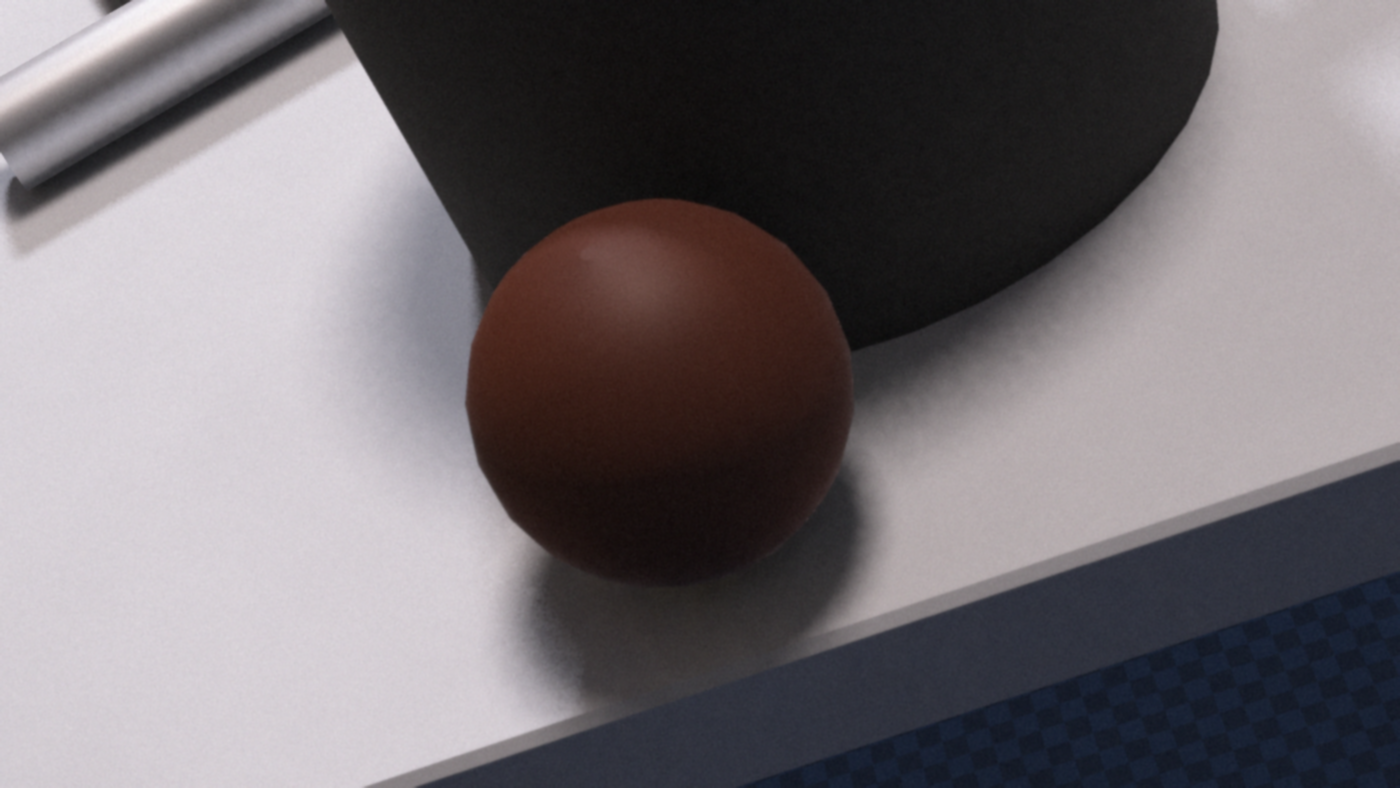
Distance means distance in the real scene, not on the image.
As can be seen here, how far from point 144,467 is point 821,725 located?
16.6 centimetres

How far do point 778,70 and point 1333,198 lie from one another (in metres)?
0.108

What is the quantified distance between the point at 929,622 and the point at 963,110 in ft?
0.300

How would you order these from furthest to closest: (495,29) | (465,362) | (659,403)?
(465,362) → (495,29) → (659,403)

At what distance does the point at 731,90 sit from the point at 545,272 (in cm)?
4.8

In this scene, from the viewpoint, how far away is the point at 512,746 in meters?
0.459

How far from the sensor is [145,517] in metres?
0.537

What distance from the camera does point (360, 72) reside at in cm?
63.0

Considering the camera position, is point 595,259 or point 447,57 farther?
point 447,57

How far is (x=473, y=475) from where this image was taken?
51.2 cm

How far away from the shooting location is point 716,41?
449mm

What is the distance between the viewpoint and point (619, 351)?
425mm

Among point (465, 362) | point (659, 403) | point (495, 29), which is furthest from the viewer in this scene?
point (465, 362)

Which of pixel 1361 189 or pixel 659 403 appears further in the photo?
pixel 1361 189

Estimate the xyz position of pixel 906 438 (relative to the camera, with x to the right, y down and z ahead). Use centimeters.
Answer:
(3.7, 0.8, 47.8)

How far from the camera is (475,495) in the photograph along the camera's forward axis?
19.98 inches

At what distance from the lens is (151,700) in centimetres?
49.8

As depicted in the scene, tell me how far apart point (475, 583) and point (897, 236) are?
100 mm

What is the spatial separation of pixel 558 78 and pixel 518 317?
4.8cm

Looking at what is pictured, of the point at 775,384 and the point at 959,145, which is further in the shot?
the point at 959,145

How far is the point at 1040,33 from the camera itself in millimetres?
470

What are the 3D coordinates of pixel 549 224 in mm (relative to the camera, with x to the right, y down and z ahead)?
(-28, -32, 494)

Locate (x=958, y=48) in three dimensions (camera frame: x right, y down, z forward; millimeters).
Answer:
(45, -60, 462)
